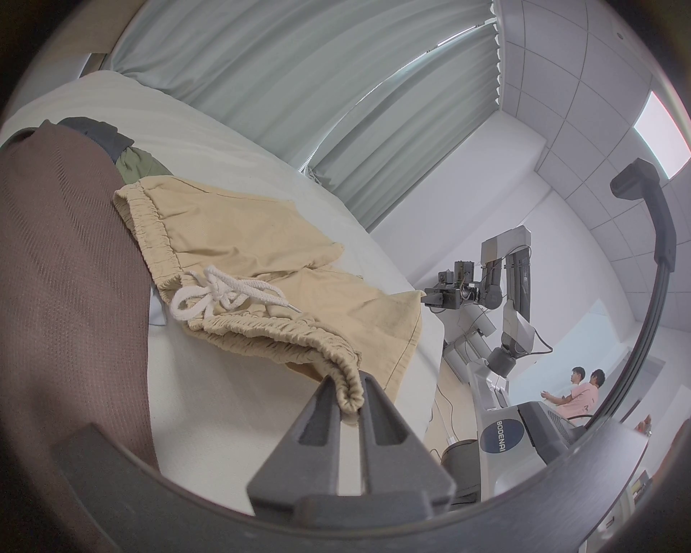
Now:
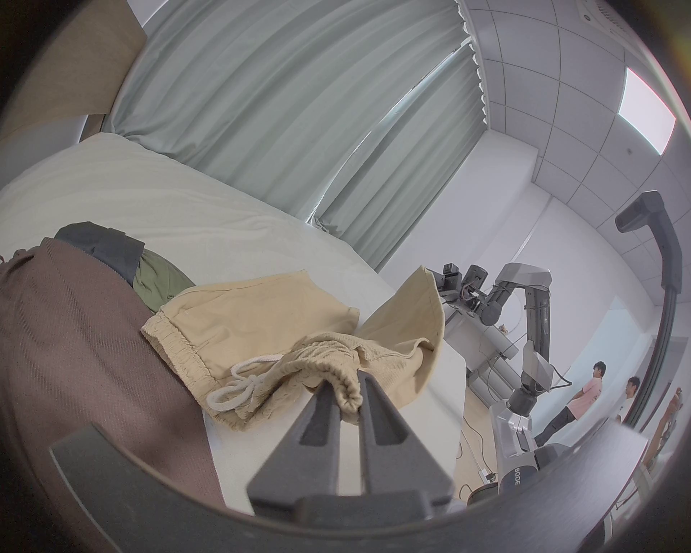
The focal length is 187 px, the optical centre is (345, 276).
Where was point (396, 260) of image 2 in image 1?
[387, 223]
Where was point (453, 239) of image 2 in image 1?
[447, 210]
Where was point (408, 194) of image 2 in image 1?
[408, 157]
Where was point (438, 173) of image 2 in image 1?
[441, 142]
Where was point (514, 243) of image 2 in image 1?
[506, 226]
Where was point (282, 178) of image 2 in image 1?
[279, 122]
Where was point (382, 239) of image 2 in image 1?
[375, 200]
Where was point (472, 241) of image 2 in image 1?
[465, 215]
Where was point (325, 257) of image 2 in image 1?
[314, 201]
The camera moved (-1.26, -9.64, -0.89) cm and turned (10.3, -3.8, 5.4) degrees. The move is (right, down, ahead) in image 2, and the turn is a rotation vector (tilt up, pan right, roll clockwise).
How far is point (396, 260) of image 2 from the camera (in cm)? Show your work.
Match in image 1: (387, 223)
Lens distortion: small
With the camera's turn undone = (387, 223) rotated by (-10.3, 3.8, -5.4) degrees = (395, 253)
Shift in y = 253 - 260 = -7 px, too small to triangulate
Depth: about 238.7 cm
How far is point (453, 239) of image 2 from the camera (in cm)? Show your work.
Match in image 1: (447, 210)
Lens distortion: too large to triangulate
Depth: about 206.9 cm
